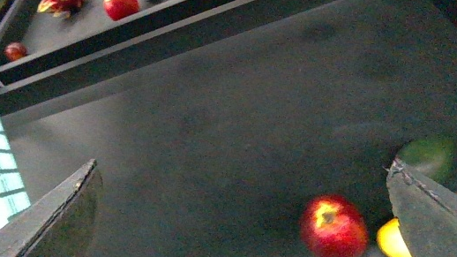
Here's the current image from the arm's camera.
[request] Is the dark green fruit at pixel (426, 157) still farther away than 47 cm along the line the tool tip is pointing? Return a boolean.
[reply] False
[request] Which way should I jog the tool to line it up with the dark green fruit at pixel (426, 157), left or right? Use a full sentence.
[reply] In the photo, the dark green fruit at pixel (426, 157) is found to the right of the gripper.
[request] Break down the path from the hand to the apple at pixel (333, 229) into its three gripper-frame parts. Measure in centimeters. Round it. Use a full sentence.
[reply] The gripper-frame move from the fingertips to the apple at pixel (333, 229) is 13 cm to the right, 26 cm down and 19 cm forward.
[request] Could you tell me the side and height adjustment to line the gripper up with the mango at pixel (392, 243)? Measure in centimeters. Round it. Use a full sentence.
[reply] The end effector points straight at the mango at pixel (392, 243) after shifting 20 cm to the right and 28 cm down.
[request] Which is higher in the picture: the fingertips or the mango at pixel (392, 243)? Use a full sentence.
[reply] The fingertips are higher in the picture.
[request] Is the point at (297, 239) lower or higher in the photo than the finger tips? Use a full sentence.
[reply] In the photo, the point at (297, 239) appears lower than the finger tips.
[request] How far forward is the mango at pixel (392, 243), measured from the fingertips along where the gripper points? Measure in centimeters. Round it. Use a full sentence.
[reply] Projected onto the approach axis, the distance from the fingertips to the mango at pixel (392, 243) comes to 18 cm.
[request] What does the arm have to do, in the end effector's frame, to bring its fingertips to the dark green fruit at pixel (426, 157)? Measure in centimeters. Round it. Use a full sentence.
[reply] Move the gripper 26 cm to the right, 21 cm down and 25 cm forward.
